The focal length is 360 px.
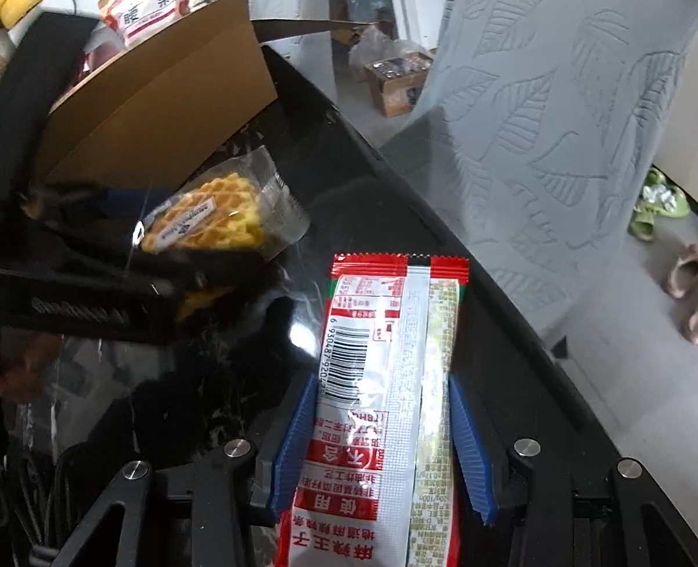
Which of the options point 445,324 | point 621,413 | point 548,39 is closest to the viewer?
point 445,324

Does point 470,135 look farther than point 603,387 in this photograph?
No

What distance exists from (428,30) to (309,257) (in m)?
2.10

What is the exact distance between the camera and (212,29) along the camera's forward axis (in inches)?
8.45

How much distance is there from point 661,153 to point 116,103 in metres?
1.55

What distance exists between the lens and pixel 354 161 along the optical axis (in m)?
0.22

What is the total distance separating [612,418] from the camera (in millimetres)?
652

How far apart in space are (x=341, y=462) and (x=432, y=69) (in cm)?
60.5

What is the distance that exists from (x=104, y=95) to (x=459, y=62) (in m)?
0.49

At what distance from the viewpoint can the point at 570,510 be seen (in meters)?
0.05

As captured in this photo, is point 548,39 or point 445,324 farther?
point 548,39

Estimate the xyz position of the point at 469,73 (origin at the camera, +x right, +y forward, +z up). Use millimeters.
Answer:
(174, 447, 319)

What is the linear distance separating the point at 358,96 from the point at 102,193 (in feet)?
6.00

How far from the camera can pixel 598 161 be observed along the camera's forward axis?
0.32 m

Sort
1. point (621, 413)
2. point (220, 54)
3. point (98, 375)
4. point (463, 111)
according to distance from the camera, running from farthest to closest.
point (621, 413) → point (463, 111) → point (220, 54) → point (98, 375)

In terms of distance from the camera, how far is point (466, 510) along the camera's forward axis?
0.316 feet

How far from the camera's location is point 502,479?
6.5cm

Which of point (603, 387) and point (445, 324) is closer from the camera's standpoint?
point (445, 324)

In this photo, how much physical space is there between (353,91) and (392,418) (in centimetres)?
198.2

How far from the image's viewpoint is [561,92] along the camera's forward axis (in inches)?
13.00

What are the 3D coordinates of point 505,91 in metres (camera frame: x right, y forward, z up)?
(0.208, 0.401, 0.265)

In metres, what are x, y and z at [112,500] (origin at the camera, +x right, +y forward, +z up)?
(-0.054, 0.055, -0.047)

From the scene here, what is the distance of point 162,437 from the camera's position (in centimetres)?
13.9
